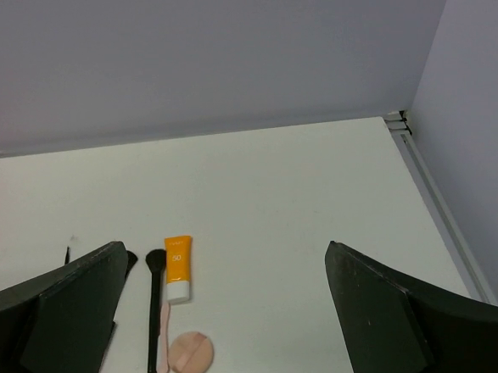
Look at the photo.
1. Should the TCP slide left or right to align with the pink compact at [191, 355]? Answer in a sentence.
The pink compact at [191, 355] lies to the gripper's left.
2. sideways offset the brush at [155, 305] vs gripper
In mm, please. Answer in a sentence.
The side-to-side move that centers the gripper on the brush at [155, 305] is 100 millimetres left.
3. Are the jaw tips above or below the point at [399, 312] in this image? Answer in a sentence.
The jaw tips appear above the point at [399, 312] in the image.
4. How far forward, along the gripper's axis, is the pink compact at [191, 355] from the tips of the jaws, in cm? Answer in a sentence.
Projected onto the approach axis, the distance from the fingertips to the pink compact at [191, 355] comes to 5.2 centimetres.
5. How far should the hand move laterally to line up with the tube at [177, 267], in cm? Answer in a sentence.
The side offset from the fingertips to the tube at [177, 267] works out to 7.1 centimetres left.
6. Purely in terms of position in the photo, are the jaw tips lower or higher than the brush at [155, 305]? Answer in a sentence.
In the photo, the jaw tips appear higher than the brush at [155, 305].
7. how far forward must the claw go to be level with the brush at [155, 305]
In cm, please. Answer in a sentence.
The gripper's remaining advance to be level with the brush at [155, 305] is 12.3 centimetres.
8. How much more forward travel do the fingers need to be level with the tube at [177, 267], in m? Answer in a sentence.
Ignoring sideways offset, the tube at [177, 267] is ahead of the fingertips along the gripper's pointing direction by 0.178 metres.
